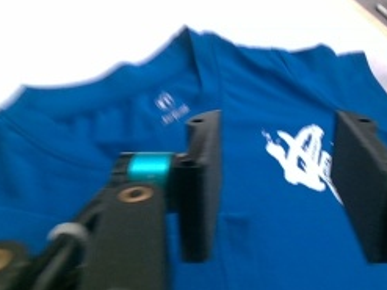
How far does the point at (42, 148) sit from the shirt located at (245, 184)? Best guess: 4 in.
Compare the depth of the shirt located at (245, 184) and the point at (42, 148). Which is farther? The shirt located at (245, 184) is further.
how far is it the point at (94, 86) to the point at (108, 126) About 1 in, straight-line.
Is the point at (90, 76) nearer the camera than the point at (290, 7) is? yes
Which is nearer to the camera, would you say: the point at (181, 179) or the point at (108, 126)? The point at (181, 179) is nearer.
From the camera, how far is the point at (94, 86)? Approximately 8 in.
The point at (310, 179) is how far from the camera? I'd say 9 in.
